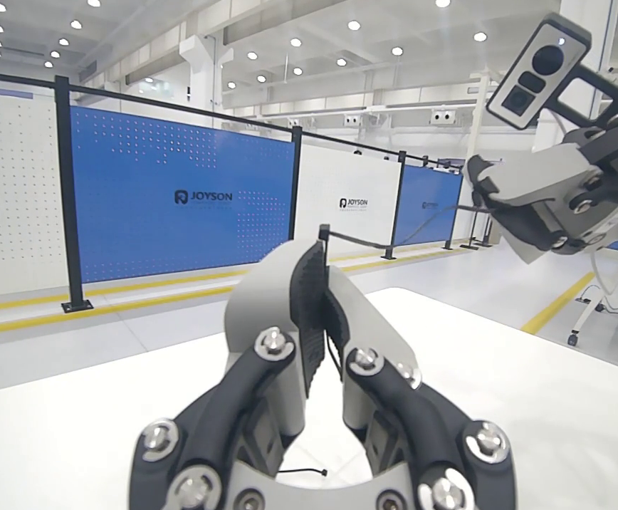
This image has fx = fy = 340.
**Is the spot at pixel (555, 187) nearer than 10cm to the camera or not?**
No

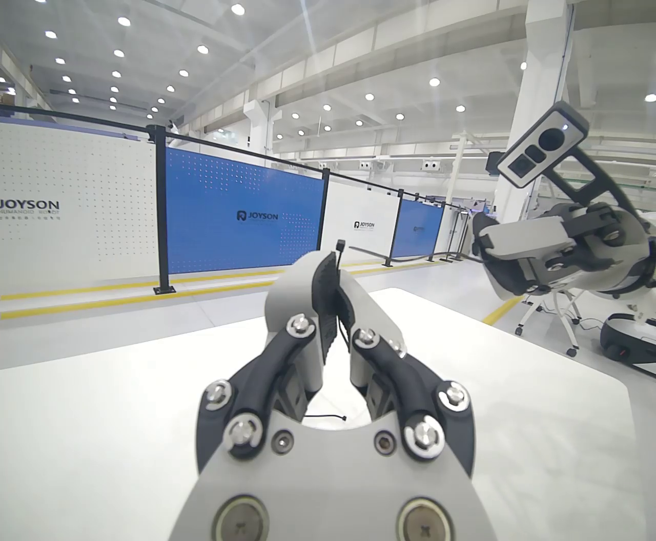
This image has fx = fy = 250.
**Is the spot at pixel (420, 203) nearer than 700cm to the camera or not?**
Yes

